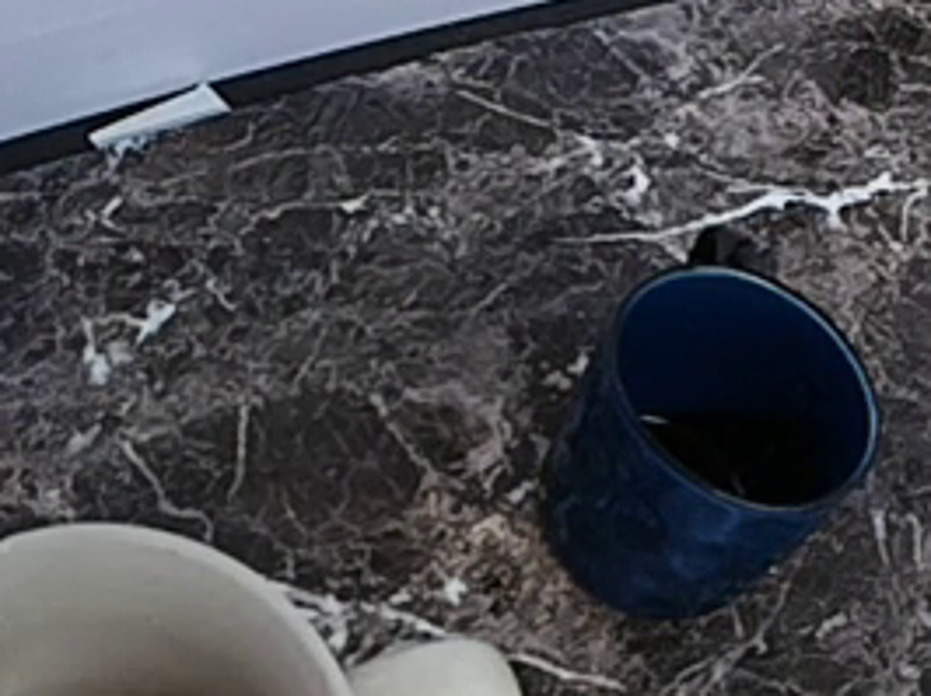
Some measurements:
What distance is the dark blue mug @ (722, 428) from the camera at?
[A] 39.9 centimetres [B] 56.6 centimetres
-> A
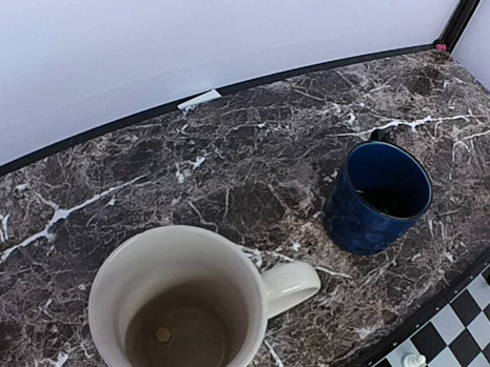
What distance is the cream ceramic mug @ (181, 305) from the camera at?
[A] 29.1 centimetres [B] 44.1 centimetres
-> A
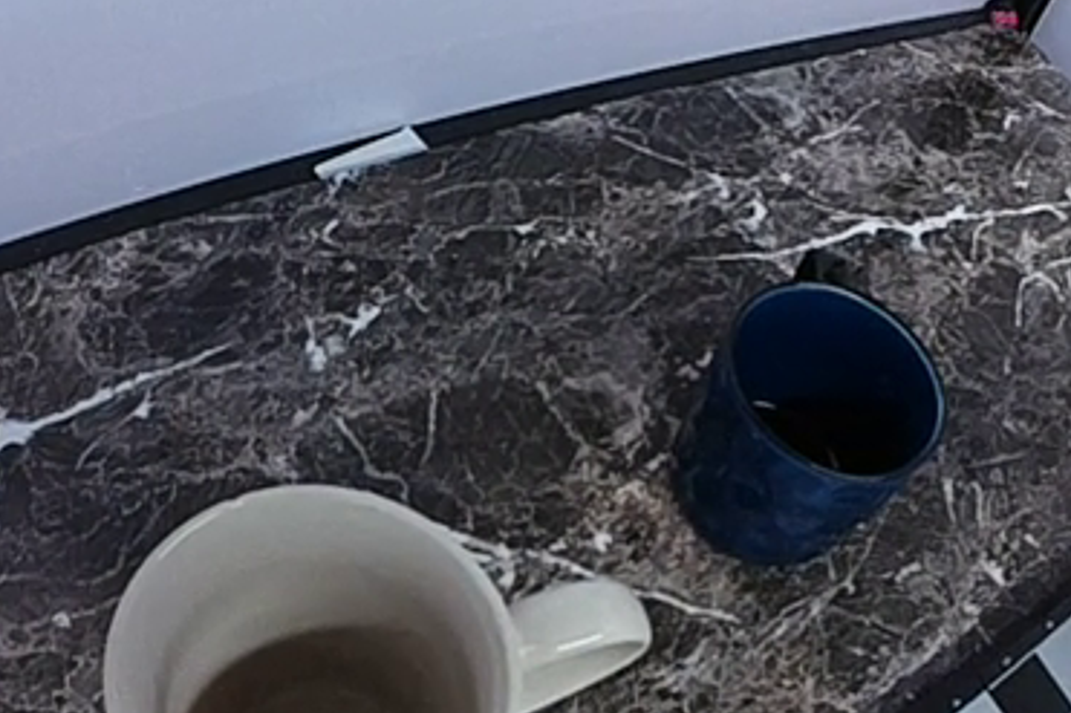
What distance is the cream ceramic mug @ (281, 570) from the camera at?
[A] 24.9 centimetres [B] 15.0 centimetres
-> A
